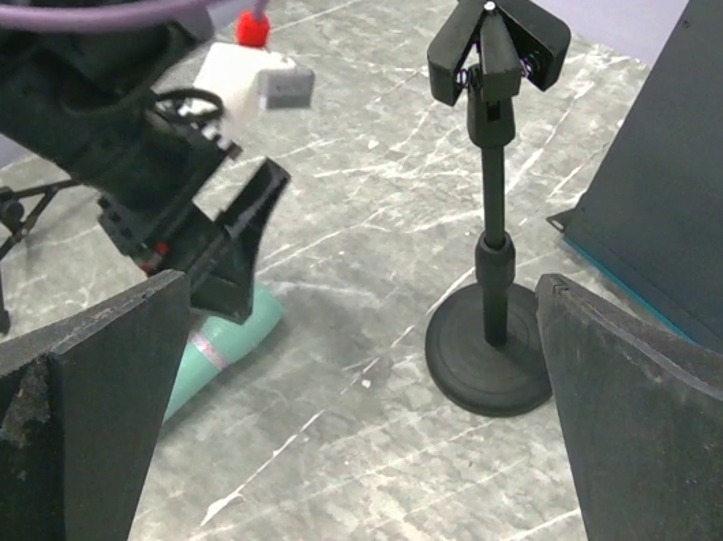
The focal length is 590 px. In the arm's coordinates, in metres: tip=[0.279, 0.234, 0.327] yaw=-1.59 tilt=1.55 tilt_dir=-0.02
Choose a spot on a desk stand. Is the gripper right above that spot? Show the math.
Desk stand: at (493, 228)
Spot straight below the gripper: (449, 536)
Offset right in the picture ~ 0.045 m
Offset up in the picture ~ 0.124 m
Picture right, in the arm's axes = (cos(yaw), sin(yaw)) = (cos(-1.59), sin(-1.59)) = (-0.019, -1.000)
Picture up, in the arm's axes = (-sin(yaw), cos(yaw)) = (1.000, -0.019)
Move = offset right * picture right + offset up * picture up = 0.045 * (-0.019, -1.000) + 0.124 * (1.000, -0.019) = (0.123, -0.047) m
Target = tip + move = (0.279, 0.234) + (0.123, -0.047) = (0.402, 0.187) m
Distance to move = sqrt(0.123**2 + (-0.047)**2) = 0.132 m
Lined up (within 0.02 m)? 0.132 >= 0.02, so no
